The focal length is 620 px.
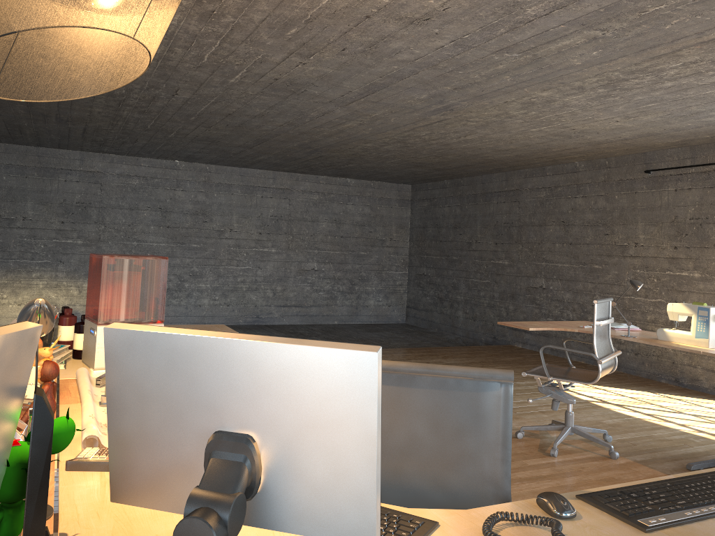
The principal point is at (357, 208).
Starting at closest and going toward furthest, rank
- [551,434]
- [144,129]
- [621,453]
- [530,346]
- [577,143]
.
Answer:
[621,453], [551,434], [577,143], [144,129], [530,346]

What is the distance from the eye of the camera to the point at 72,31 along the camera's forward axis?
1598 millimetres

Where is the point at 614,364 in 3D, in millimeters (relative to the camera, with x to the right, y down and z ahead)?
(1793, 1091, 4295)

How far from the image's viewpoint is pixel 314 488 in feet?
3.14

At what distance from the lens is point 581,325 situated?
4980 millimetres

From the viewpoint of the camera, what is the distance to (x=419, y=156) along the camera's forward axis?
8.12 m

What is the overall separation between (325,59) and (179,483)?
341 cm

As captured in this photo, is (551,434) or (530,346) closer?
(551,434)

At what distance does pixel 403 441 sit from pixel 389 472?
3.1 inches

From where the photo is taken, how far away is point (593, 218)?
7.60m

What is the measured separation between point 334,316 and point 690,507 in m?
9.68

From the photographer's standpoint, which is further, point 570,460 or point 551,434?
point 551,434

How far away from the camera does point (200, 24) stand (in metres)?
3.55

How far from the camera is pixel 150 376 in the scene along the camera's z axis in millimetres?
1013

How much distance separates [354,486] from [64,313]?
2443mm

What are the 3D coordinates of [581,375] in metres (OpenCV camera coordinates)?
(1.54, 1.15, 4.24)

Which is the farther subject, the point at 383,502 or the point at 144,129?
the point at 144,129

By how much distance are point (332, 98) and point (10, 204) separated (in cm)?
599

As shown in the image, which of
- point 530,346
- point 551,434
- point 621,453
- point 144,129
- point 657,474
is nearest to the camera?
point 657,474

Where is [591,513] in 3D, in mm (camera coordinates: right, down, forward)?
(494, 646, 1304)

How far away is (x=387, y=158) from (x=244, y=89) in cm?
362

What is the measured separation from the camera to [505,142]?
22.2ft

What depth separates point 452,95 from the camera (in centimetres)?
487
